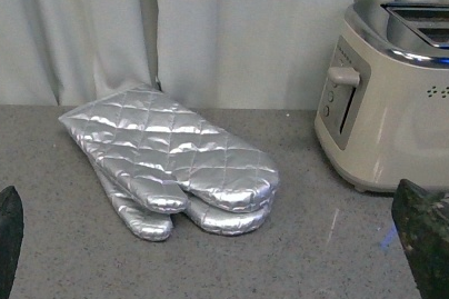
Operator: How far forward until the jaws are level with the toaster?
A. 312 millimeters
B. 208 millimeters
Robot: A
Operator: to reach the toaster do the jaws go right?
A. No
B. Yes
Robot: B
